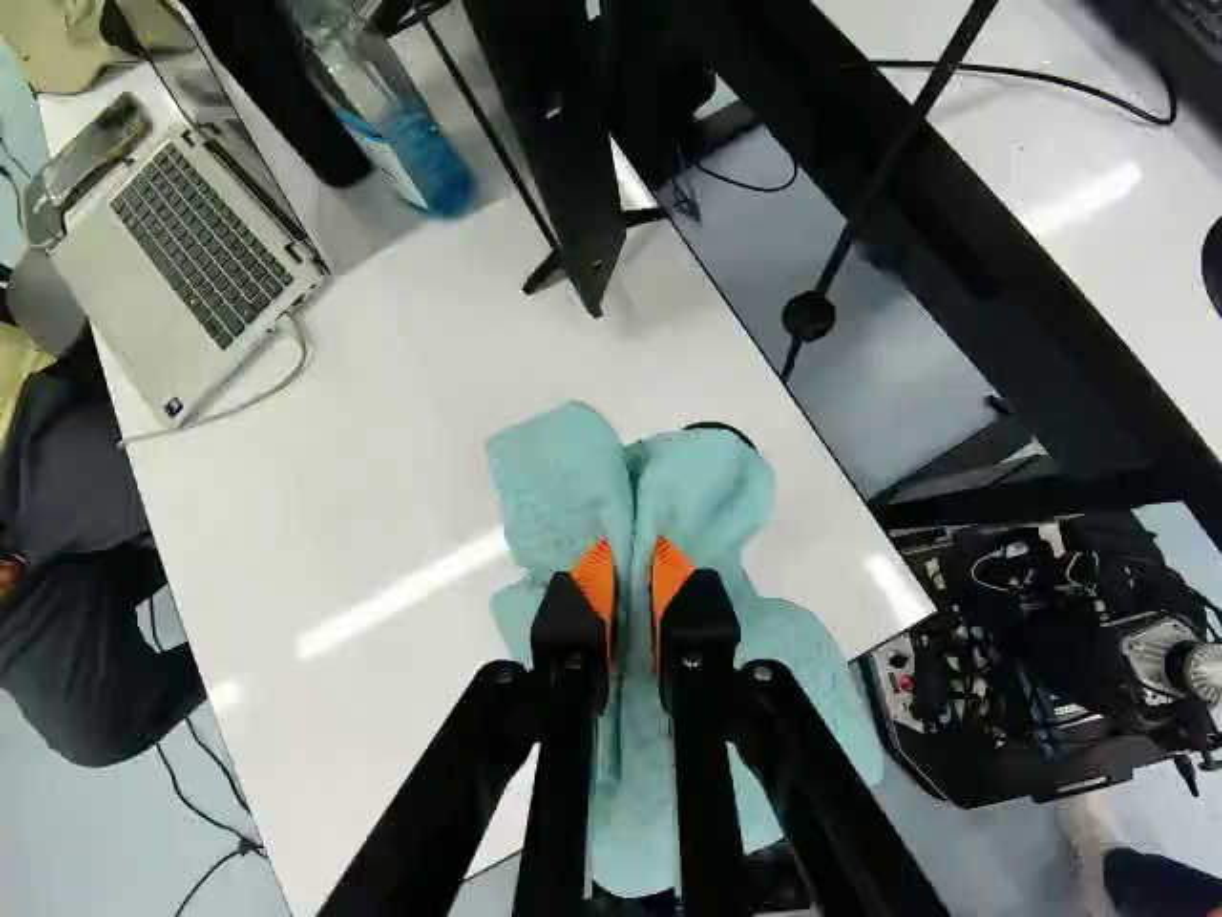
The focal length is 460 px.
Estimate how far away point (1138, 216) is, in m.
0.23
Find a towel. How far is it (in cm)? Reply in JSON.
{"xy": [596, 505], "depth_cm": 17.7}
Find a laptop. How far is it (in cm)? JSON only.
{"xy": [184, 268], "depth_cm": 47.6}
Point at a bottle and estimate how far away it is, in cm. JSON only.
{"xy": [363, 77], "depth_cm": 34.4}
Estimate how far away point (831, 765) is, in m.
0.10
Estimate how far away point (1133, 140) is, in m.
0.23
